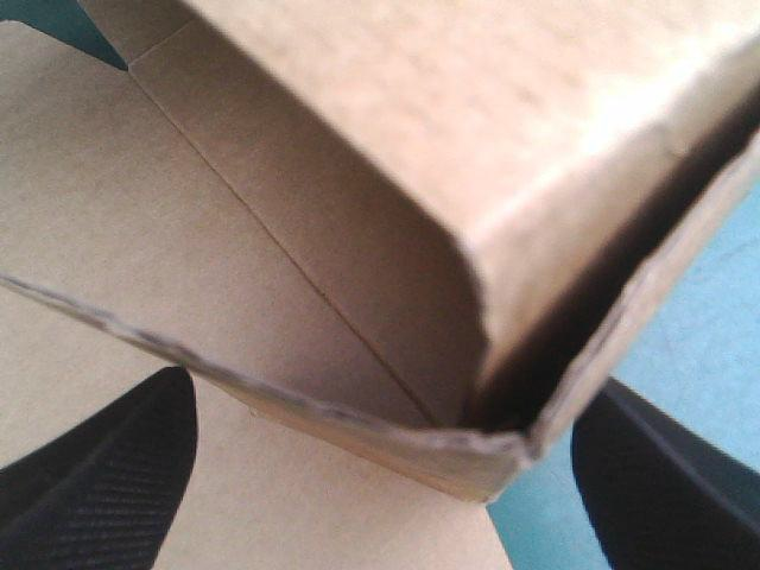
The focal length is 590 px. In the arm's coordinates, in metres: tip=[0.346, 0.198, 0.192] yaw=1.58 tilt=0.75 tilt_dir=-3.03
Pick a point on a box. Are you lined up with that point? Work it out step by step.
Box: pixel (347, 273)
Where the gripper would land if lowered straight down: (406, 451)
Error right in the image ≈ -0.024 m
Error up in the image ≈ 0.072 m
Image right, in the arm's axes = (cos(yaw), sin(yaw)) = (cos(1.58), sin(1.58)) = (-0.009, 1.000)
Image up, in the arm's axes = (-sin(yaw), cos(yaw)) = (-1.000, -0.009)
Move = error right × image right + error up × image up = -0.024 × (-0.009, 1.000) + 0.072 × (-1.000, -0.009) = (-0.072, -0.025) m
Goal = tip + move = (0.346, 0.198) + (-0.072, -0.025) = (0.274, 0.173) m
Distance to move = √((-0.072)² + (-0.025)²) = 0.076 m
Lined up (within 0.02 m)? 0.076 ≥ 0.02, so no
